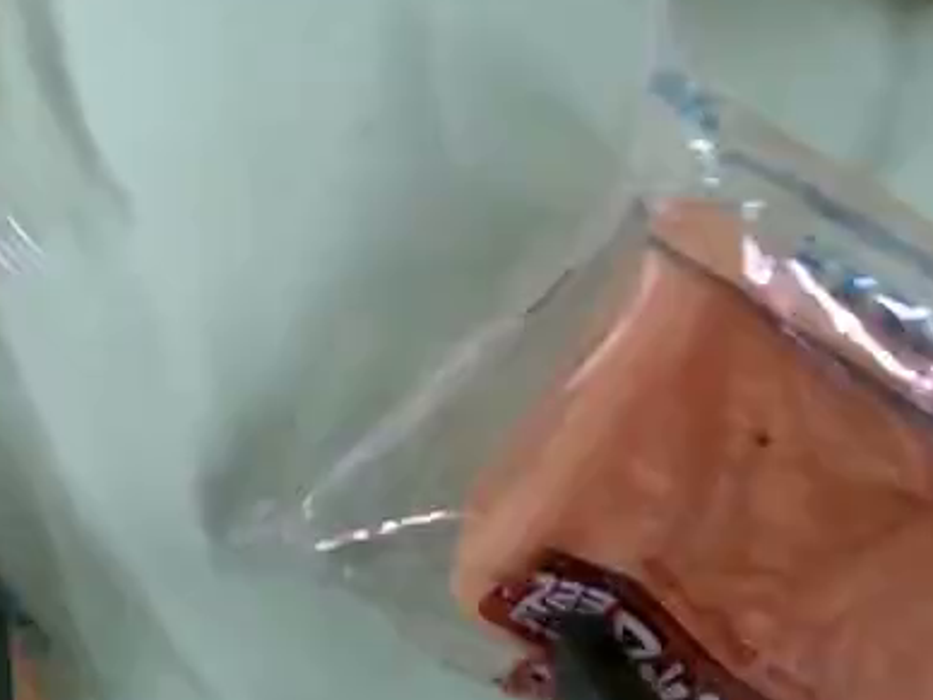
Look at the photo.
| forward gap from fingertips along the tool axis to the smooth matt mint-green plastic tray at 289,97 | 1.1 inches |
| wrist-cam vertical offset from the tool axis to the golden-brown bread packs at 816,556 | up by 1.0 inches |
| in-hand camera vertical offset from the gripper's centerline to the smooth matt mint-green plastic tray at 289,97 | up by 3.5 inches |
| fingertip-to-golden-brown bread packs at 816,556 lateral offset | right by 2.8 inches |
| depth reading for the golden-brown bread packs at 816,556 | 4.8 inches |
